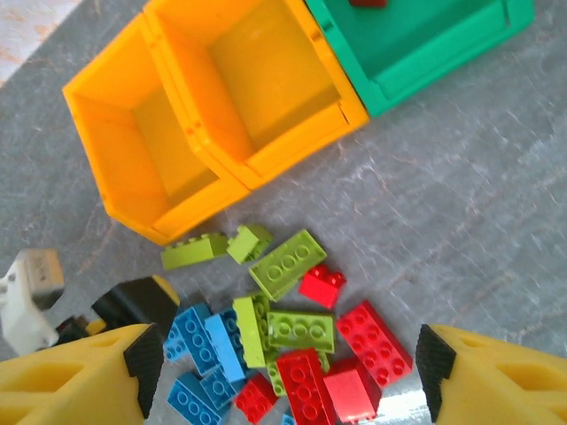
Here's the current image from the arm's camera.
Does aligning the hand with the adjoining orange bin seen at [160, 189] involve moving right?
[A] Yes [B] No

B

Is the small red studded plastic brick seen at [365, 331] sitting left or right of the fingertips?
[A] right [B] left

A

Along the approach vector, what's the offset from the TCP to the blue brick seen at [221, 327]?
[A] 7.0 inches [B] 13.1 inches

A

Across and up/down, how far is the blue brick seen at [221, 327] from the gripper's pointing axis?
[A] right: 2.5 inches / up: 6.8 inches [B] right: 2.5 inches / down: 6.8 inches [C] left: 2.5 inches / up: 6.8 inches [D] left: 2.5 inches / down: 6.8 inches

D

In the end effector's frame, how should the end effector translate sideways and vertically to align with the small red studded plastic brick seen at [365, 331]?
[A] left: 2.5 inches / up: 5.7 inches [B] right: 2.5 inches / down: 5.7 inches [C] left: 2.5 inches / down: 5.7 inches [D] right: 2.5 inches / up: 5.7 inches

B

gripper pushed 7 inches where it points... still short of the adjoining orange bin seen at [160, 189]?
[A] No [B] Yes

B

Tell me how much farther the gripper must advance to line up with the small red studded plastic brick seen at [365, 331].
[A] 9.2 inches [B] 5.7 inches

B

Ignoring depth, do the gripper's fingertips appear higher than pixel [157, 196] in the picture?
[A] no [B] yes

A

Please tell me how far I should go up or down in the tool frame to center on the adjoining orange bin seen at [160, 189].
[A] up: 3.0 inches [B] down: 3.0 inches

B

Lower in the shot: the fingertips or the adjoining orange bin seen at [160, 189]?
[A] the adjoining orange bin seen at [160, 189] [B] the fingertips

B

